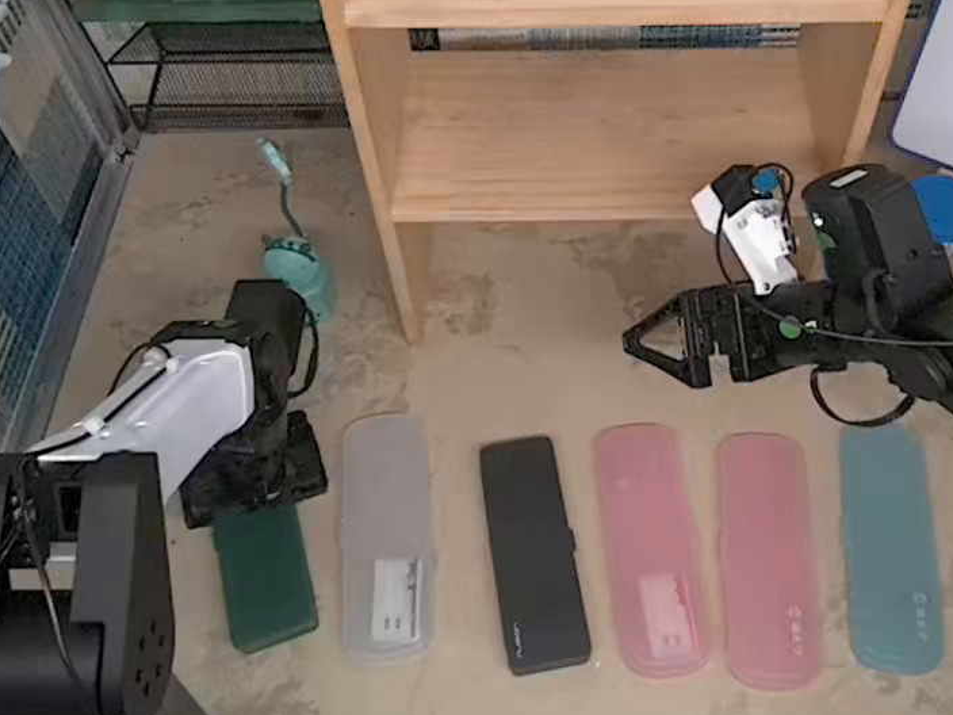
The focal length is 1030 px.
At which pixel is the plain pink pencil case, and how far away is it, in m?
(766, 528), 0.910 m
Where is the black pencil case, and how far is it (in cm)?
(539, 580), 86.4 cm
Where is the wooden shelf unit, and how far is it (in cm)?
(519, 33), 119.3 cm
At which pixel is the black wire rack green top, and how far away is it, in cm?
(196, 42), 117.1 cm
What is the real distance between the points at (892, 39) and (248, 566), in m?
0.670
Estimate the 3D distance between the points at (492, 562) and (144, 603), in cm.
43.7
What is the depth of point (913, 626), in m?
0.843
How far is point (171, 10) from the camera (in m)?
0.950
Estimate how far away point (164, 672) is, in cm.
49.9
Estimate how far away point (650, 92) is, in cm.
95.3
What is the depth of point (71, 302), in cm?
113.7
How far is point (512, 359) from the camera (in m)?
1.026
